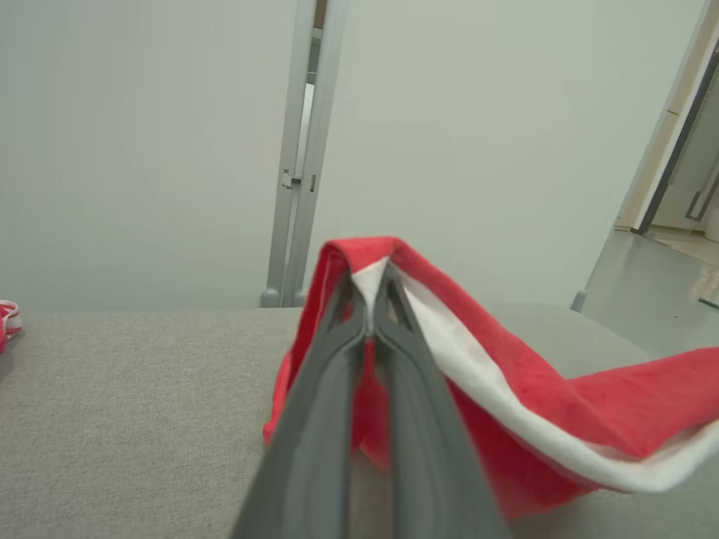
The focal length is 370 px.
From where the picture was taken, the spot at (171, 317) is about 0.44 m away.
The range from the camera to the spot at (610, 394) is 0.19 m.
The distance from the camera to the spot at (600, 229) is 1.09 m.
